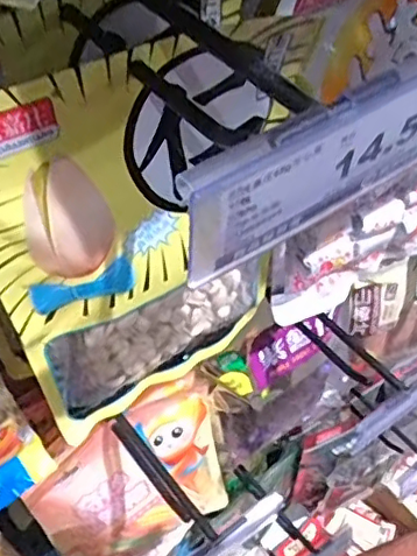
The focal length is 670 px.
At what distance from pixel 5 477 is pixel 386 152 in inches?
11.70

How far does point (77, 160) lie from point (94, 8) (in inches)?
2.67

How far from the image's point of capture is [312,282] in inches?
17.88

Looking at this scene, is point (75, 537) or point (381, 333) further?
point (381, 333)

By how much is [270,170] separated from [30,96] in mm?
123

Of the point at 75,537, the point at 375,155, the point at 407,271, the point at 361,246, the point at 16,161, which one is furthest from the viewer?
the point at 407,271

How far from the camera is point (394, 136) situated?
0.206m

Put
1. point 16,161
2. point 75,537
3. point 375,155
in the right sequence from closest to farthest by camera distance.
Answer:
1. point 375,155
2. point 16,161
3. point 75,537

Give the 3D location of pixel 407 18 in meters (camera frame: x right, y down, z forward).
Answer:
(0.106, -0.136, 0.365)

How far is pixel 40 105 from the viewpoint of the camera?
265mm

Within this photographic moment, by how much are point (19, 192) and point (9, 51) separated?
0.064m

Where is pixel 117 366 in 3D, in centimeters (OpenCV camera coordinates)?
(-5.4, 5.3, 39.5)

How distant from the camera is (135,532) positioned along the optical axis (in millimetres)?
591

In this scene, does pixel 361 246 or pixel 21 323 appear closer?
pixel 21 323

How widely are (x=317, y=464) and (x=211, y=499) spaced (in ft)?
1.007

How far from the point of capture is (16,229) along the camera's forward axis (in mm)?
289

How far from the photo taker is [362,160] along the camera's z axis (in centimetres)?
20.4

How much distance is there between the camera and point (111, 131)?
0.957 ft

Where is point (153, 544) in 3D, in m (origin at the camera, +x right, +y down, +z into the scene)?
(-0.055, 0.264, 0.641)

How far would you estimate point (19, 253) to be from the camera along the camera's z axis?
29.9cm

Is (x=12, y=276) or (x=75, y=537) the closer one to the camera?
(x=12, y=276)

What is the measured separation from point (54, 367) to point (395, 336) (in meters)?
0.445

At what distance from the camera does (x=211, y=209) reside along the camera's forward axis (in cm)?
17.6
